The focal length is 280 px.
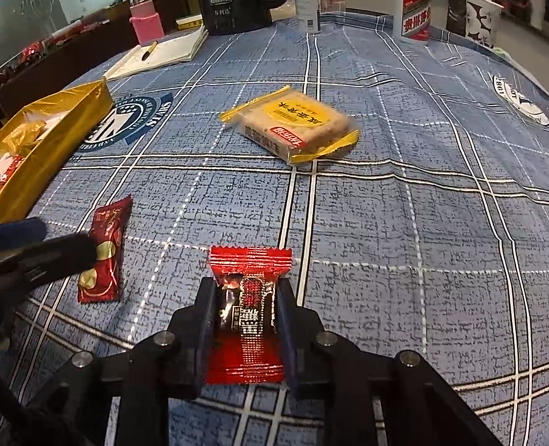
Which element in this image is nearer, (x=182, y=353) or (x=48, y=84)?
(x=182, y=353)

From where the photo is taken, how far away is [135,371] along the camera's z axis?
0.198 feet

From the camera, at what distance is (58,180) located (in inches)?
8.78

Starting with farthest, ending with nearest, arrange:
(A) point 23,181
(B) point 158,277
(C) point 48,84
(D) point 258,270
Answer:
(C) point 48,84
(A) point 23,181
(B) point 158,277
(D) point 258,270

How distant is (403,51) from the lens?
36.7 cm

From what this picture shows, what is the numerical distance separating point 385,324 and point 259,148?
6.28 inches

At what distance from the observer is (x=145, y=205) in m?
0.19

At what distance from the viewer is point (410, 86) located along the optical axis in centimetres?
26.1

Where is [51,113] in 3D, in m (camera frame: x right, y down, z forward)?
(-0.363, -0.181, 0.320)

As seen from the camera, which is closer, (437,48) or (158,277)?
(158,277)

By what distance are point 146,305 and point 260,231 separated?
82 millimetres

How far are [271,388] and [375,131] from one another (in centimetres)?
21.2

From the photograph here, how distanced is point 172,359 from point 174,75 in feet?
1.30

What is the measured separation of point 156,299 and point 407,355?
13.0 centimetres

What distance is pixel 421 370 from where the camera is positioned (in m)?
0.07

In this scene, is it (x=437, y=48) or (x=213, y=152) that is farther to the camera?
(x=437, y=48)

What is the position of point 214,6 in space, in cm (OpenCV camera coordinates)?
(-11.0, -44.3, 42.9)

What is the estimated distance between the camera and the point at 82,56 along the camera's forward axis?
98.1cm

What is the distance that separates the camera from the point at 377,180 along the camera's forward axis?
0.19m

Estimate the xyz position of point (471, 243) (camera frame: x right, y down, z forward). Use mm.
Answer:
(133, 15, 151)

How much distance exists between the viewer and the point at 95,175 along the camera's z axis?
218mm

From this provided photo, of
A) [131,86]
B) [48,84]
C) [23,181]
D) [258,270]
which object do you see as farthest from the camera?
[48,84]

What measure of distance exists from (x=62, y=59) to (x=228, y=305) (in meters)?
1.55
